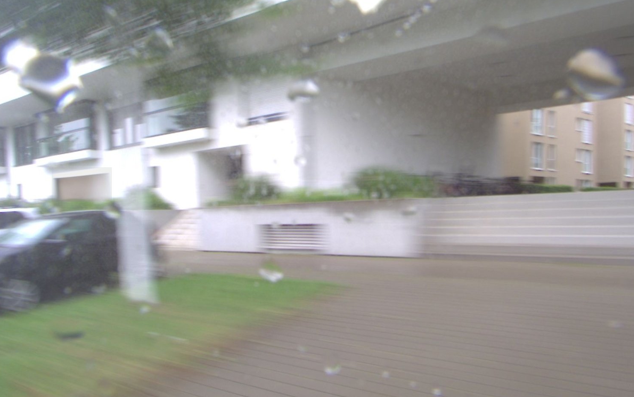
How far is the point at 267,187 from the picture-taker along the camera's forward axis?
503 inches

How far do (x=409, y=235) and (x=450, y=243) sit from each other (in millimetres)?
1004

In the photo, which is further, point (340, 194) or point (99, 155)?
point (99, 155)

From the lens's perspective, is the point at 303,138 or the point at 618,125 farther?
the point at 618,125

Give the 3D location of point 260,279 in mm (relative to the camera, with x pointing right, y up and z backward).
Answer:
(-999, -1382, -7294)

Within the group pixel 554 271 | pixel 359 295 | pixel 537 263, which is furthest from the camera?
pixel 537 263

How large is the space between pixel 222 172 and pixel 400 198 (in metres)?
10.1

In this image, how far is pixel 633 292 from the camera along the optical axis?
5667 millimetres

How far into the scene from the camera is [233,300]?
19.6 ft

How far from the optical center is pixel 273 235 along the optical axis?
39.0 feet

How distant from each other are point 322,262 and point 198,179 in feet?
28.6

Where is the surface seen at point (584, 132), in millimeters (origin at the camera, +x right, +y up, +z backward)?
(26510, 6187, -42636)

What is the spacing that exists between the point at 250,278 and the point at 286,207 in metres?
4.01

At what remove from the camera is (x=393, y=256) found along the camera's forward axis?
383 inches

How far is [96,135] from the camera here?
790 inches

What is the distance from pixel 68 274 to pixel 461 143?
17.1 m

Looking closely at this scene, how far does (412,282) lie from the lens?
22.7 ft

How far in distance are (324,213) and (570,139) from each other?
38595 millimetres

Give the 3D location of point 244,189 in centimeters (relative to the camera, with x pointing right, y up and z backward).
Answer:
(-226, 25, -1298)

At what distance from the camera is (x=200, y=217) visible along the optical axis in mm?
12987

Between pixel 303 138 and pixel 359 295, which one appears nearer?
pixel 359 295

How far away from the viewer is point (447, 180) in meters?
19.0

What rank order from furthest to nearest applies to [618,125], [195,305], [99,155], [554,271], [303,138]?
[618,125] > [99,155] > [303,138] > [554,271] > [195,305]
